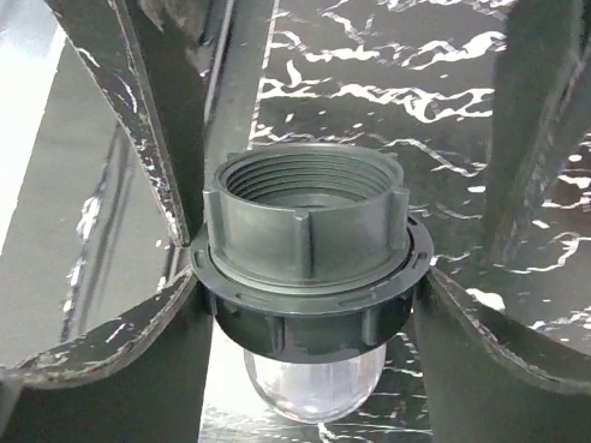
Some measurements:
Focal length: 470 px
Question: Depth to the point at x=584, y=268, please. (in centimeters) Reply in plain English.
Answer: The point at x=584, y=268 lies at roughly 33.9cm from the camera.

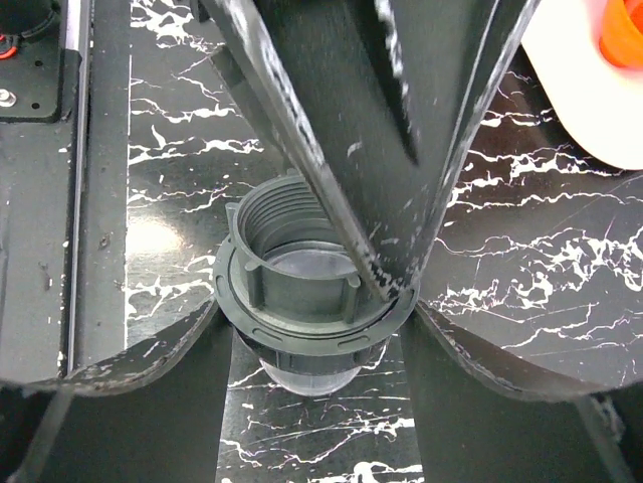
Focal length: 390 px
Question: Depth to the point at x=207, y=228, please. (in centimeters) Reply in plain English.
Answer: The point at x=207, y=228 lies at roughly 33.2cm from the camera.

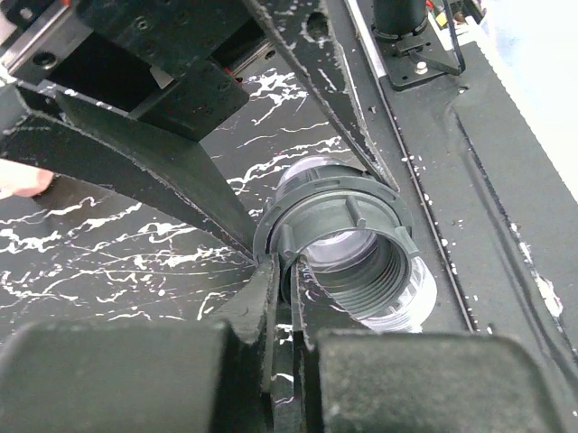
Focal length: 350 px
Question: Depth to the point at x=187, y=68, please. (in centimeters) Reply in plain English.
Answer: The point at x=187, y=68 lies at roughly 13.0cm from the camera.

